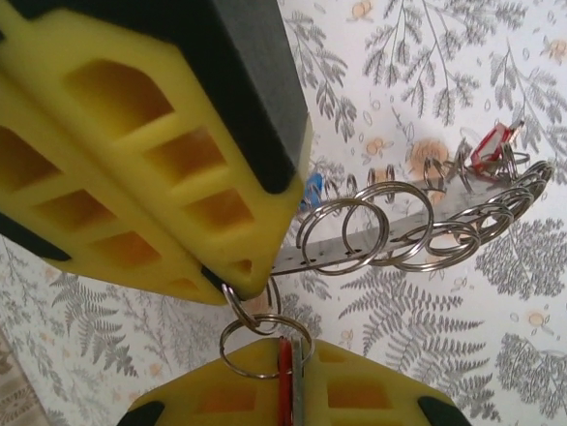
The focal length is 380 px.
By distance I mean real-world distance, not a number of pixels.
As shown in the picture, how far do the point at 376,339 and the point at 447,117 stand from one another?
0.185 metres

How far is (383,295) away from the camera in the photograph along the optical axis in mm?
307

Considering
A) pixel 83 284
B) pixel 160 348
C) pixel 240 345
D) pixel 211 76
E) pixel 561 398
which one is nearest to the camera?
pixel 211 76

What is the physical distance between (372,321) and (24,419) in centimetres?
53.1

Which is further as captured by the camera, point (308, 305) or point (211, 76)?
point (308, 305)

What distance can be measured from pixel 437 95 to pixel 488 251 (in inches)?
4.65

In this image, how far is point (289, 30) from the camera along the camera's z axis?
0.974 feet

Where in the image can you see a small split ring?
(264, 348)

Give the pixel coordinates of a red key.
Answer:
[286, 398]

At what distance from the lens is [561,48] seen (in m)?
0.236

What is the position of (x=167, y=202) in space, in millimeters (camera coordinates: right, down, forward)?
(-18, -2, 59)

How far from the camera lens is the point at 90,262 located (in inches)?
2.72

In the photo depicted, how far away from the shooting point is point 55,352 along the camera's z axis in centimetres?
48.3

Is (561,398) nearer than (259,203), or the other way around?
(259,203)

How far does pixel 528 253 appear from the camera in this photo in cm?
26.2

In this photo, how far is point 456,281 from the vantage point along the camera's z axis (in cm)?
28.4

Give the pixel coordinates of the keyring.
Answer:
(427, 229)

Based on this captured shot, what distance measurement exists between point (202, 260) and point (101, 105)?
33 mm

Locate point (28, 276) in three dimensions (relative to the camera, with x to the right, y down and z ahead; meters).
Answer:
(-0.325, 0.081, 0.476)

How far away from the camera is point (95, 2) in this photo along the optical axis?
0.038 metres
